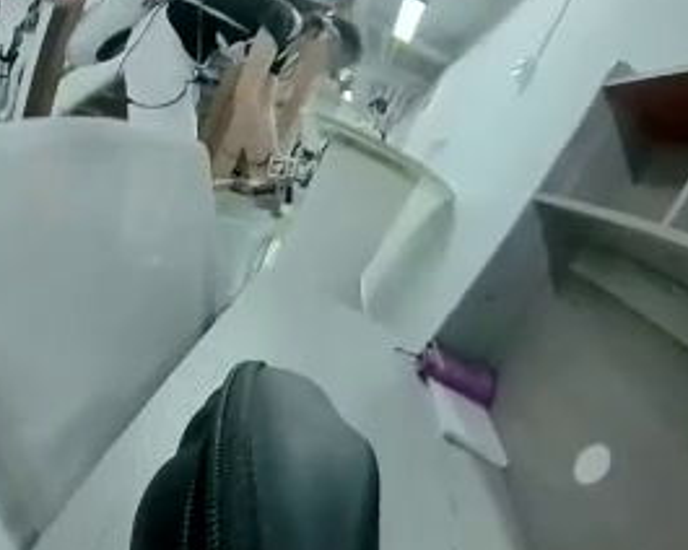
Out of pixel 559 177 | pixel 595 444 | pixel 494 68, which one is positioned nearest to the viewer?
pixel 595 444

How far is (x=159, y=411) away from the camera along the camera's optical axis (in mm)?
282

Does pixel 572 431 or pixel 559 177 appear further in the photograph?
pixel 559 177

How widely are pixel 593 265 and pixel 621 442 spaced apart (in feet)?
0.973

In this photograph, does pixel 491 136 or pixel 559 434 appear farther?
pixel 491 136

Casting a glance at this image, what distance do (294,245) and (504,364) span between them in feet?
2.465

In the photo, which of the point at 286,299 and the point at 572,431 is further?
the point at 286,299

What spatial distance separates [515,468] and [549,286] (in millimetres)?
312

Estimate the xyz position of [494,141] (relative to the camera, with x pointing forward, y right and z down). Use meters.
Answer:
(1.509, 0.557, -0.506)

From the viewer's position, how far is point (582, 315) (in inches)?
22.49

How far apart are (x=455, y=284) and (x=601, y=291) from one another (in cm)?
60.0

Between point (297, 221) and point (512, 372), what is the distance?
79.2 centimetres

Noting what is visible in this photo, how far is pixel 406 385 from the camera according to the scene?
0.587 meters

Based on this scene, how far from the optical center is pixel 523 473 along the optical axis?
483 mm

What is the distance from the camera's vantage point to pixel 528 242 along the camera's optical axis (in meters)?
0.651

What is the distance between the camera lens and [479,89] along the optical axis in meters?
2.240

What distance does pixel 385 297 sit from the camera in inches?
72.09

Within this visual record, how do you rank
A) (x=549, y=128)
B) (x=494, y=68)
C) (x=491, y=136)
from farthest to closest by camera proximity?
(x=494, y=68) > (x=491, y=136) > (x=549, y=128)

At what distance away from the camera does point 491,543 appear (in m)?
0.349

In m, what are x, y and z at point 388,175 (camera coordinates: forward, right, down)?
(1.160, 0.125, -0.281)

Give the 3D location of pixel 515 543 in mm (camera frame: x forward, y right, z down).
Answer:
(371, 211, 286)

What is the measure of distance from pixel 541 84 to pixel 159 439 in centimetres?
155.4

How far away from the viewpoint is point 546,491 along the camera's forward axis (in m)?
0.426
